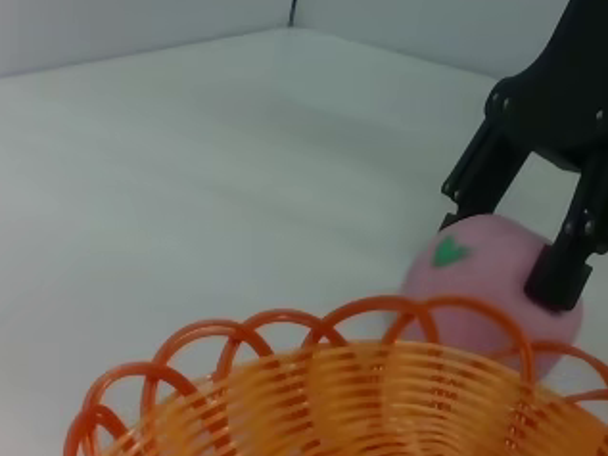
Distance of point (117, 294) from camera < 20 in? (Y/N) Y
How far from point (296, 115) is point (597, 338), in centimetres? Approximately 27.5 cm
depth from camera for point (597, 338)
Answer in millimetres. Approximately 479 mm
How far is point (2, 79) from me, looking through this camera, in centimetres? Approximately 65.8 cm
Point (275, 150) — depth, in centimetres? Approximately 63.1 cm
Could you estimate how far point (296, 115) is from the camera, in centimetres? Approximately 69.6 cm
